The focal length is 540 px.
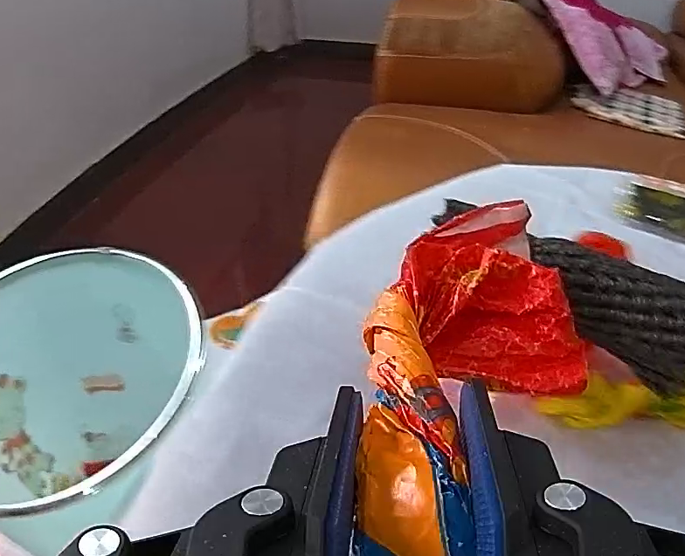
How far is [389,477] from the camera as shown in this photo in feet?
0.322

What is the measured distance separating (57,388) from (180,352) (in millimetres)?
131

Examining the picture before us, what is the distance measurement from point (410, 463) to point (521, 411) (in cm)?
18.4

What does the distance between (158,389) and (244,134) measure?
1.768m

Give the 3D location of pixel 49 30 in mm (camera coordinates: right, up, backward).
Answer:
(-849, 683, -1248)

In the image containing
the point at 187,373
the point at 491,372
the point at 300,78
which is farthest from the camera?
the point at 300,78

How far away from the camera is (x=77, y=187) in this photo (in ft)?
5.048

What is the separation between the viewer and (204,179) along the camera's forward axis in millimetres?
1786

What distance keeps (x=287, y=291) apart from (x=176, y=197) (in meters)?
1.477

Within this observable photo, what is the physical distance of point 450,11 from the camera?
3.812 ft

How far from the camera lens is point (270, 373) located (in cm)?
27.6

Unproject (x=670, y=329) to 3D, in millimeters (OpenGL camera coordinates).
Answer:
(126, -21, -180)

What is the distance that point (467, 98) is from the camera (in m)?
1.174

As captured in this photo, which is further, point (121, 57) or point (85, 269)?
point (121, 57)

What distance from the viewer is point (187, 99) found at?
80.90 inches

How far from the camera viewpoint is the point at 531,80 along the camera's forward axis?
1.157 metres

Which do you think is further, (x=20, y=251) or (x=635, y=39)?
(x=635, y=39)

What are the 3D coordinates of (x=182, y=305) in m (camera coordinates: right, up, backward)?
(-0.106, -0.018, -0.344)

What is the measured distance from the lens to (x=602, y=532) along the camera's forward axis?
6.5 centimetres

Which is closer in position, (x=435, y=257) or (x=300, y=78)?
(x=435, y=257)

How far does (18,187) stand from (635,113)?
1.674 meters

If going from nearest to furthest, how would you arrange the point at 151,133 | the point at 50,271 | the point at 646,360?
1. the point at 646,360
2. the point at 50,271
3. the point at 151,133

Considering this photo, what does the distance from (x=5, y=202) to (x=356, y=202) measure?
1.007 m
